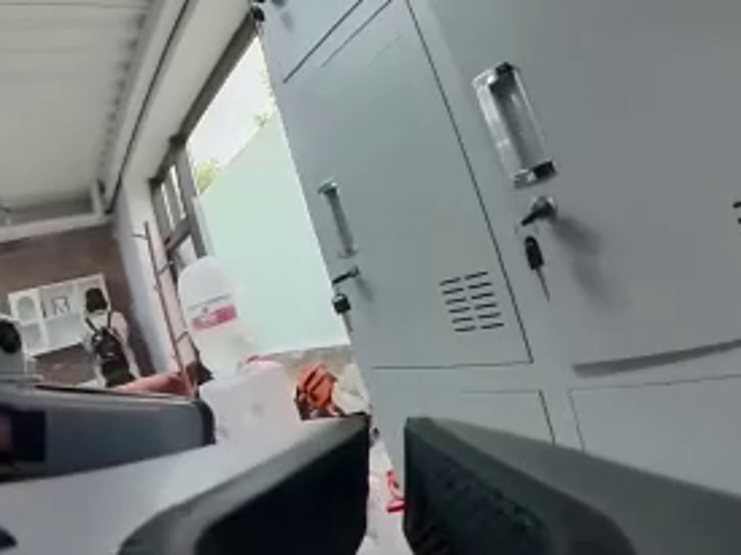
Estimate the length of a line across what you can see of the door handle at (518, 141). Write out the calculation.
Physical size ≈ 11.1 cm
Edge pixels: (491, 69), (535, 185)
Size in pixels = √((535 − 491)² + (185 − 69)²) = 124 px
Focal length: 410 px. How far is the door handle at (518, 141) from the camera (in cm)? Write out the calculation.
Depth = focal length × physical size / size in pixels = 410 × 11.1 / 124 = 36.7 cm
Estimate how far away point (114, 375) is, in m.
3.132
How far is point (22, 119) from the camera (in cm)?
255.7
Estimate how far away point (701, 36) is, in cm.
23.1
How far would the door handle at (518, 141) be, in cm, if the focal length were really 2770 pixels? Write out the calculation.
Depth = focal length × physical size / size in pixels = 2770 × 11.1 / 124 = 248.0 cm
